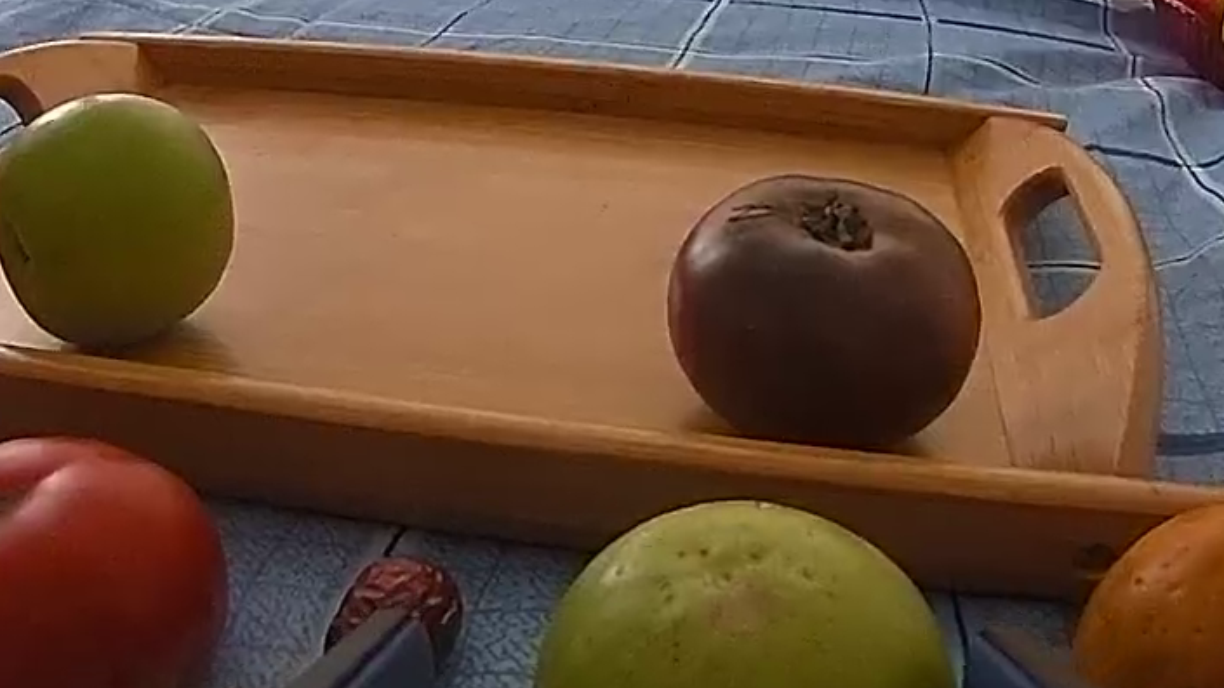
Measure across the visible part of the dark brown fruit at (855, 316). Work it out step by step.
Actual span ≈ 6.4 cm
Endpoints: (666, 292), (982, 333)
Span in the image = √((982 - 666)² + (333 - 292)²) = 319 px
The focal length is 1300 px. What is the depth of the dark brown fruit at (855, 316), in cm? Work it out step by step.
Depth = focal length · actual span / span in the image = 1300 · 6.4 / 319 = 26.1 cm
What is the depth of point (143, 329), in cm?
27.3
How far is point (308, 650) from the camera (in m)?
0.210
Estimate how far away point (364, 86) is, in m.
0.457
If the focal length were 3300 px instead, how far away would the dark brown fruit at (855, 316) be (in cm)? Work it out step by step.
Depth = focal length · actual span / span in the image = 3300 · 6.4 / 319 = 66.2 cm
